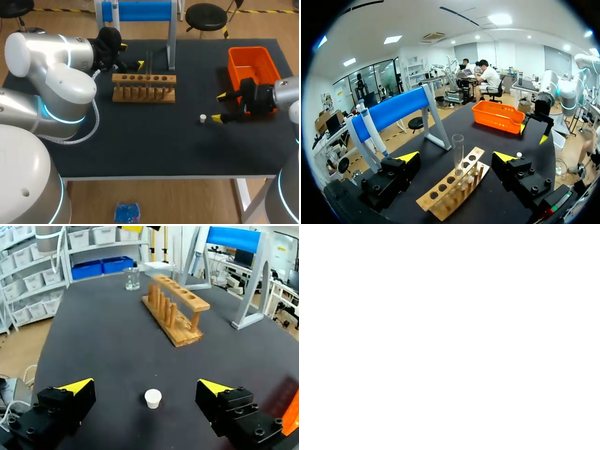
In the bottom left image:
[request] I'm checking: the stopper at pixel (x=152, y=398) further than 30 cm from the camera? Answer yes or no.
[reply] no
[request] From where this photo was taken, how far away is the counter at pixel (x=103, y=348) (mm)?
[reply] 286 mm
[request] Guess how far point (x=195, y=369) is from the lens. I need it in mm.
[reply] 242 mm
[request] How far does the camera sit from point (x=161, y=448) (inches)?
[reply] 5.5 in
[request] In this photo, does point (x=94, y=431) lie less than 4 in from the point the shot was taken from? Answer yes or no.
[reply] no
